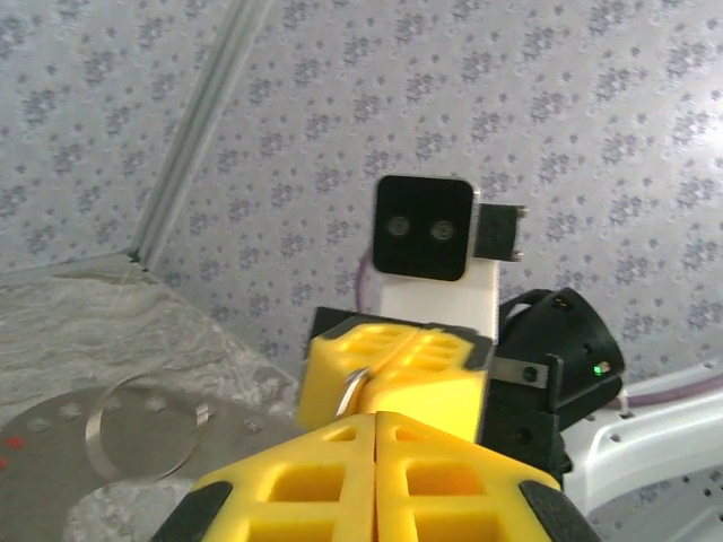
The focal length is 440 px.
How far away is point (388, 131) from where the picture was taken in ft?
2.277

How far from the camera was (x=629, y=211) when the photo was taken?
62.5 cm

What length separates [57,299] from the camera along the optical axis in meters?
0.593

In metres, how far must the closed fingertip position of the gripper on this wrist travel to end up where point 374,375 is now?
0.017

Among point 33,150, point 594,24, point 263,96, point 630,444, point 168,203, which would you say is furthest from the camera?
point 168,203

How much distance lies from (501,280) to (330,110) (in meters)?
0.383

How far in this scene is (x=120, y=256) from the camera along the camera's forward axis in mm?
780

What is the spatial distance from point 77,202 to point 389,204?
0.650m

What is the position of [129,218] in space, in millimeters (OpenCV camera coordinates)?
(-418, -94, 774)

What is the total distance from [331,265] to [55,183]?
1.355 feet

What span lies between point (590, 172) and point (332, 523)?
0.681m

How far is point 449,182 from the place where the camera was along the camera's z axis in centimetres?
17.3

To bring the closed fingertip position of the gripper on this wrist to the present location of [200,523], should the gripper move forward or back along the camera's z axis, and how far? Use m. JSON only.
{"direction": "back", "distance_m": 0.038}

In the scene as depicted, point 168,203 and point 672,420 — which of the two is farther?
point 168,203

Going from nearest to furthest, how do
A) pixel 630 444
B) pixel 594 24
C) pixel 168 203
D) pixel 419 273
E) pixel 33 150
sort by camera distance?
pixel 419 273, pixel 630 444, pixel 33 150, pixel 594 24, pixel 168 203

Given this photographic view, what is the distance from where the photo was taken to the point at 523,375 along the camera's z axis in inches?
6.86

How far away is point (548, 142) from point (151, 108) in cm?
59.9

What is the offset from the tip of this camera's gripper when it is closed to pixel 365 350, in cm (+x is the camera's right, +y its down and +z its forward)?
(-0.2, -1.2, 3.6)

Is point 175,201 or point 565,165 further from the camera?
point 175,201

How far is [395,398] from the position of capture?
0.331 feet

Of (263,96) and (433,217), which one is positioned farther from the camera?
(263,96)

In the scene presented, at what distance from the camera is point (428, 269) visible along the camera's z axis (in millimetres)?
181

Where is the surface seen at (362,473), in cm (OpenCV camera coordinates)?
(-0.1, 3.0, 6.6)

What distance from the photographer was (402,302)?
197 mm

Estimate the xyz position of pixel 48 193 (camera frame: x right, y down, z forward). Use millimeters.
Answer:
(-436, -107, 599)

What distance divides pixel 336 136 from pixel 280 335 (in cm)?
36.3

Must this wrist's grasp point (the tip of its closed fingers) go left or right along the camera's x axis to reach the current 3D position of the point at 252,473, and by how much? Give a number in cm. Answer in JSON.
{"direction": "left", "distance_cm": 1.8}
